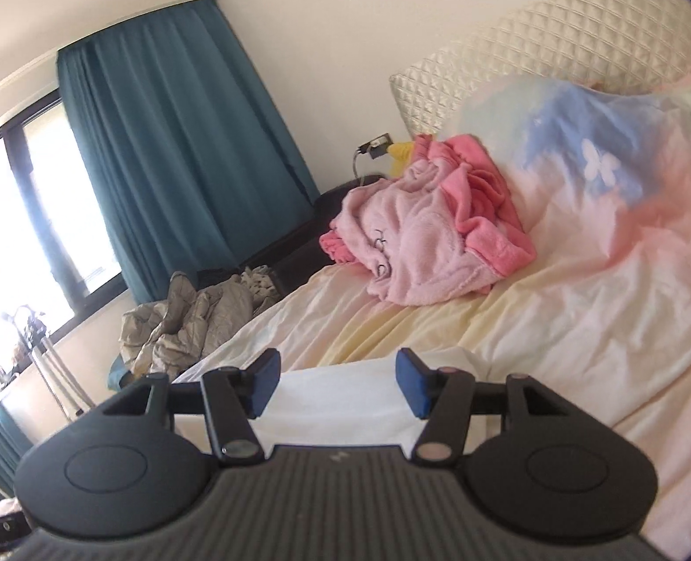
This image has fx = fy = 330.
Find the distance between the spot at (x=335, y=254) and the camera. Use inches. 33.5
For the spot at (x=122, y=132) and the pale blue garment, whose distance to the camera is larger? No pale blue garment in view
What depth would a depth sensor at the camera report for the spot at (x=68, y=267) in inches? 52.8
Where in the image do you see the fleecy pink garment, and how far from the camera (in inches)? (x=429, y=240), 19.0 inches
